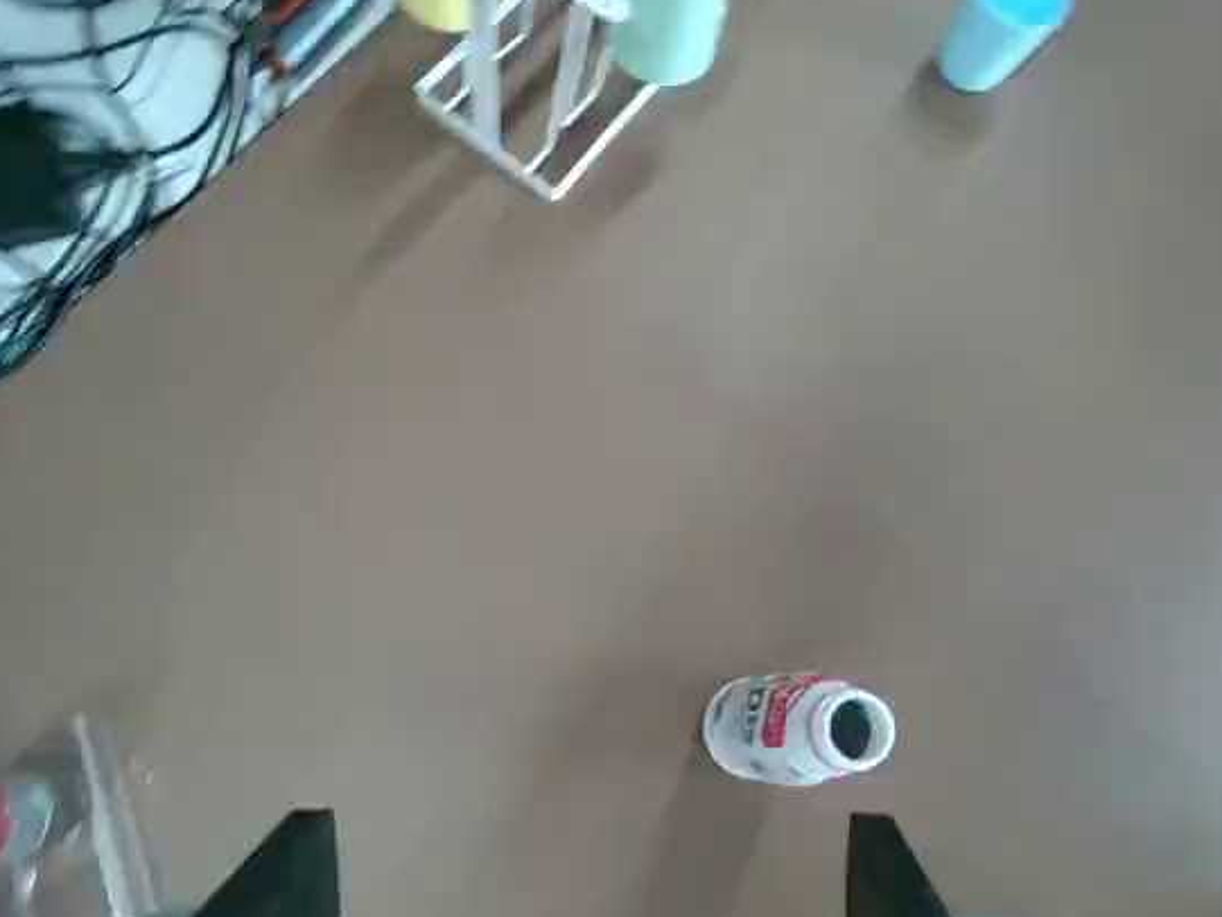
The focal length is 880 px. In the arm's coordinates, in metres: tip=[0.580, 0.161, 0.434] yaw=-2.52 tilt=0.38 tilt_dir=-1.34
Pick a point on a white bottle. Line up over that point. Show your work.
White bottle: at (773, 728)
Going straight down, the gripper lands at: (547, 764)
Gap right in the image: about 0.114 m
Gap up in the image: about 0.022 m
Image right, in the arm's axes = (cos(yaw), sin(yaw)) = (cos(-2.52), sin(-2.52)) = (-0.813, -0.582)
Image up, in the arm's axes = (-sin(yaw), cos(yaw)) = (0.582, -0.813)
Move = gap right * image right + gap up * image up = 0.114 * (-0.813, -0.582) + 0.022 * (0.582, -0.813) = (-0.080, -0.084) m
Goal = tip + move = (0.580, 0.161) + (-0.080, -0.084) = (0.500, 0.077) m
Distance to move = sqrt((-0.080)^2 + (-0.084)^2) = 0.116 m
Lined up before the move (within 0.02 m)? 0.116 >= 0.02, so no
